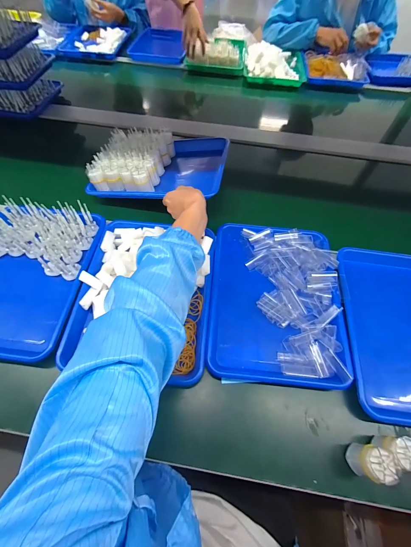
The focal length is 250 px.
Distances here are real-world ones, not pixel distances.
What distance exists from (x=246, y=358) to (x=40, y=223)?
0.51m

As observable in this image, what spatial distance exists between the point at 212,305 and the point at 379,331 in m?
0.37

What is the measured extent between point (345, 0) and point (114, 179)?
1.42 metres

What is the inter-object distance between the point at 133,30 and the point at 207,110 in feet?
2.23

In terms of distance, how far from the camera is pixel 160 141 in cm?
64.1

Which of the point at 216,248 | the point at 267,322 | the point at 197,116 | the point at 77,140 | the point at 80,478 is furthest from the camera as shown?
the point at 197,116

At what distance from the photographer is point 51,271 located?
0.51m

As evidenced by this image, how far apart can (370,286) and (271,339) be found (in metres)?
0.28

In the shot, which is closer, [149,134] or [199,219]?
[199,219]

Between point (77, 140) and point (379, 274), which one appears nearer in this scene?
point (379, 274)

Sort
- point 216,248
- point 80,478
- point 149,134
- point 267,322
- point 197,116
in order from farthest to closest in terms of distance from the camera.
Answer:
point 197,116
point 149,134
point 216,248
point 267,322
point 80,478

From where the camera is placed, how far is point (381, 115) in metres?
1.18

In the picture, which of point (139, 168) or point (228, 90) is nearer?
point (139, 168)

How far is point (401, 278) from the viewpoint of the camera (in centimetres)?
54.9

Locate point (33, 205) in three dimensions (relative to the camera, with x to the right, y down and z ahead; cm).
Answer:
(-37.1, -14.8, 53.7)

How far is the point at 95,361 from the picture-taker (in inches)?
9.30

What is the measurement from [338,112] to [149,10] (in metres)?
1.07

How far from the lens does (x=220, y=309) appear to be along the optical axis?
48.7 cm

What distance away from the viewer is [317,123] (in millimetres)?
1392

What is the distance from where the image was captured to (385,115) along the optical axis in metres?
1.17

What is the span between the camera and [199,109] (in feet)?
4.00

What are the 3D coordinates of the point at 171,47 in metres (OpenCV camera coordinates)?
(-0.173, -1.161, 1.274)

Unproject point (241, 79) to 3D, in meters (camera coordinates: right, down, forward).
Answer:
(0.153, -0.828, 1.058)
